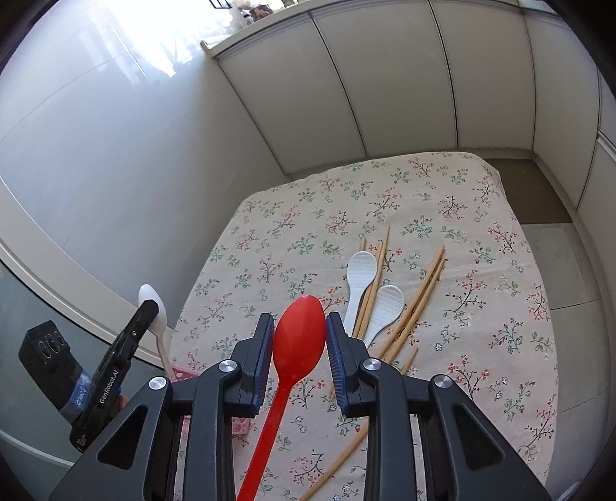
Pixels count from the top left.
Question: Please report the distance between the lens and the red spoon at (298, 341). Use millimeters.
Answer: 108 mm

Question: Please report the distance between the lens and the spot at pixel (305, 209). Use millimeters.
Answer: 473 mm

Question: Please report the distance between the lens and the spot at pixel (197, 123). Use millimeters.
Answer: 606 mm

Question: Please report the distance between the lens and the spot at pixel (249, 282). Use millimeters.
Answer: 419 mm

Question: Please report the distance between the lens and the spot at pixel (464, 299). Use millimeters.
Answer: 249 mm

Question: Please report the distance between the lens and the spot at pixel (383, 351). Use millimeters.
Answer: 256 mm

